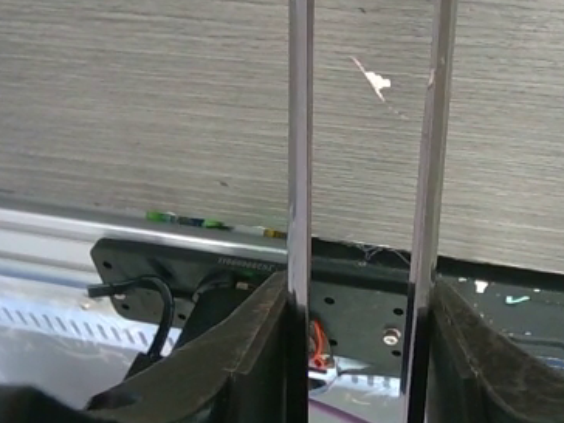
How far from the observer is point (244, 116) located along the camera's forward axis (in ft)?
0.952

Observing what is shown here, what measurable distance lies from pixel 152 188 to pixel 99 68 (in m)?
0.072

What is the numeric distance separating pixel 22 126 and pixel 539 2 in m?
0.266

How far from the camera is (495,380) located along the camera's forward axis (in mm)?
80

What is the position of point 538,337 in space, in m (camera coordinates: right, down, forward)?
(0.146, 0.072, 0.329)

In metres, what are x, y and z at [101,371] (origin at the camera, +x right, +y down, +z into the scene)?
(-0.141, 0.127, 0.502)

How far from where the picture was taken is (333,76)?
26.0cm

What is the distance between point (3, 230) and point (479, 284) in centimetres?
29.7

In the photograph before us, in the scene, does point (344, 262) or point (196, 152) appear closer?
point (196, 152)

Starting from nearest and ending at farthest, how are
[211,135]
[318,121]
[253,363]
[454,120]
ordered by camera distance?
[253,363] → [454,120] → [318,121] → [211,135]

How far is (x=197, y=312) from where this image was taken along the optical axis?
0.344 metres

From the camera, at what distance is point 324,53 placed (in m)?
0.254

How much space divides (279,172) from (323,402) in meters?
0.205

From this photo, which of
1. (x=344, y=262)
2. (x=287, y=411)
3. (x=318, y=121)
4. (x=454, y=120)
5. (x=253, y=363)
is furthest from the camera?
(x=344, y=262)

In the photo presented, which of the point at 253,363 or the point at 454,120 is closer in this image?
the point at 253,363

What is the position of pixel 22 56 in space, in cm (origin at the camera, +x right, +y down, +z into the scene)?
(-12.2, -7.4, 30.8)

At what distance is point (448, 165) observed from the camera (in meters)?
0.272

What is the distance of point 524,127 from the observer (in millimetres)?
246

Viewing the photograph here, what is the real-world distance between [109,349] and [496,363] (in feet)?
1.404

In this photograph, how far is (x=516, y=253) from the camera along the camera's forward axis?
294 millimetres

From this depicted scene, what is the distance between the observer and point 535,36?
220 millimetres

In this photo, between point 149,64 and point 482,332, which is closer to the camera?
point 482,332

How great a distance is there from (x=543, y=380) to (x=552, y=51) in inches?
7.07
